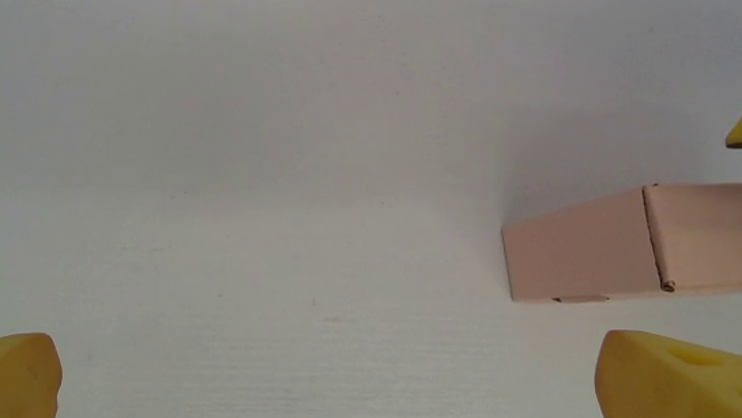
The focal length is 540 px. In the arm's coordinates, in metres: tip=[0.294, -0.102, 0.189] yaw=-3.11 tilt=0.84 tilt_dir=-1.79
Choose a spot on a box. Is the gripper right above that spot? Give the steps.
Box: at (618, 243)
Where the gripper would land: (223, 357)
Error right in the picture ≈ 0.141 m
Error up in the picture ≈ 0.042 m
Picture right, in the arm's axes = (cos(yaw), sin(yaw)) = (cos(-3.11), sin(-3.11)) = (-1.000, -0.032)
Picture up, in the arm's axes = (-sin(yaw), cos(yaw)) = (0.032, -1.000)
Move = error right × picture right + error up × picture up = 0.141 × (-1.000, -0.032) + 0.042 × (0.032, -1.000) = (-0.140, -0.047) m
New position = tip + move = (0.294, -0.102) + (-0.140, -0.047) = (0.154, -0.149) m
Length of the move = √((-0.140)² + (-0.047)²) = 0.148 m
Lined up (within 0.02 m)? 0.148 ≥ 0.02, so no
